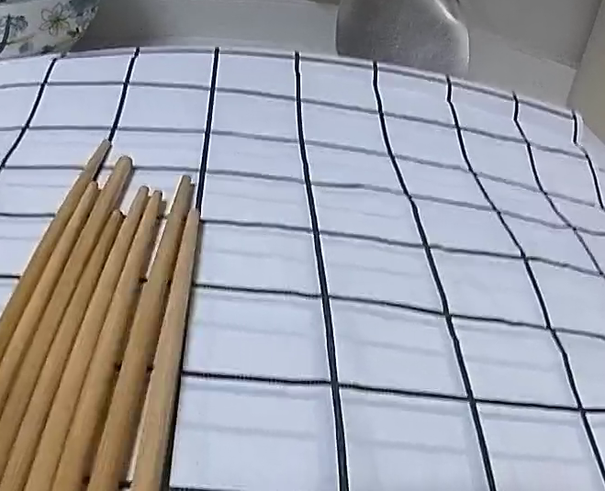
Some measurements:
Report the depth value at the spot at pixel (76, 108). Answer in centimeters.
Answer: Looks like 27.8 cm.
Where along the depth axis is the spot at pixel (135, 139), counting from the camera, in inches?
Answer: It's 10.4 in away.
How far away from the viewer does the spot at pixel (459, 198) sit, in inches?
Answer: 10.6 in, roughly.
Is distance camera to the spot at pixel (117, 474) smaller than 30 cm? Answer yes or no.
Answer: yes
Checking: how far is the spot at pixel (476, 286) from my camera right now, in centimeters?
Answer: The camera is 21.7 cm from the spot at pixel (476, 286).
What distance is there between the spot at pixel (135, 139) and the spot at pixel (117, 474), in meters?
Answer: The distance is about 0.180 m.
